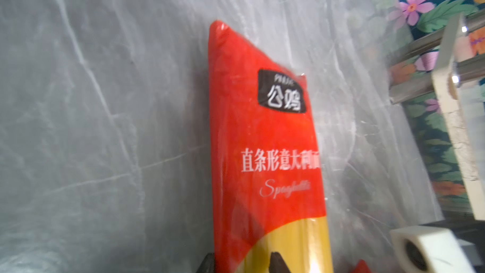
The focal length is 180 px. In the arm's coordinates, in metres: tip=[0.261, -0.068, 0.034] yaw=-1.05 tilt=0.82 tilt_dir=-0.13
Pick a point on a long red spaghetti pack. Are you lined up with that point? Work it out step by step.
Long red spaghetti pack: pixel (268, 190)
Spot straight below the gripper: (246, 261)
Error right in the image ≈ 0.007 m
Error up in the image ≈ 0.034 m
Image right, in the arm's axes = (cos(yaw), sin(yaw)) = (cos(-1.05), sin(-1.05)) = (0.498, -0.867)
Image up, in the arm's axes = (-sin(yaw), cos(yaw)) = (0.867, 0.498)
Move = error right × image right + error up × image up = 0.007 × (0.498, -0.867) + 0.034 × (0.867, 0.498) = (0.033, 0.011) m
Target = tip + move = (0.261, -0.068) + (0.033, 0.011) = (0.294, -0.057) m
Distance to move = √(0.033² + 0.011²) = 0.035 m
Lined up (within 0.02 m)? 0.035 ≥ 0.02, so no
